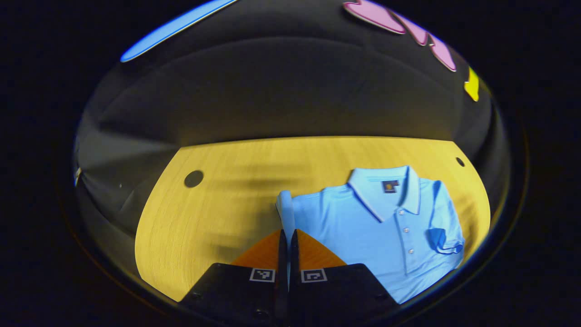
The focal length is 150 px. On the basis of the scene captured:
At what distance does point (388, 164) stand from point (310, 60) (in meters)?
0.283

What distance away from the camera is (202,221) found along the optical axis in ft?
0.670

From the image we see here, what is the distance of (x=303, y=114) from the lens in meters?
0.259

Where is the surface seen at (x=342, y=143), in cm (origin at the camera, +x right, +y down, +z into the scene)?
(12.8, -6.7, 33.0)

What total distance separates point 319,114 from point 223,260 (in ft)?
1.084

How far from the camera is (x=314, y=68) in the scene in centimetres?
16.4

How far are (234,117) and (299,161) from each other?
0.540ft

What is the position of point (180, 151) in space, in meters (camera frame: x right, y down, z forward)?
(-0.327, -0.055, 0.346)

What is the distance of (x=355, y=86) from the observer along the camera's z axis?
0.630 feet

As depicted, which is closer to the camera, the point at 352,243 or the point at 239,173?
the point at 352,243

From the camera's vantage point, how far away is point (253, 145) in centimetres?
33.8

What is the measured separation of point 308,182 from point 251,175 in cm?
11.1

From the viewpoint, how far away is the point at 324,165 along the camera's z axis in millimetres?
285

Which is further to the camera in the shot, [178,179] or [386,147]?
[386,147]

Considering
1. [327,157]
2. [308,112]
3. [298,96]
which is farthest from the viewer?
[327,157]

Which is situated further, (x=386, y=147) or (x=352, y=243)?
(x=386, y=147)

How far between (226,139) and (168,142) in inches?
7.59

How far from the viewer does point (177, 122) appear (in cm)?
24.1

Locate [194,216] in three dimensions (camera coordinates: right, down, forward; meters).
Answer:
(-0.172, 0.102, 0.209)

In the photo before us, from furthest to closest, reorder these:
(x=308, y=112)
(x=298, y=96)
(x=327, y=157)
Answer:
(x=327, y=157) → (x=308, y=112) → (x=298, y=96)

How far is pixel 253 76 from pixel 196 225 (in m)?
0.294

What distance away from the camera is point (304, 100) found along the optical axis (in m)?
0.228

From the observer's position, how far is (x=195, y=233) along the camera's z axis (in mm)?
186
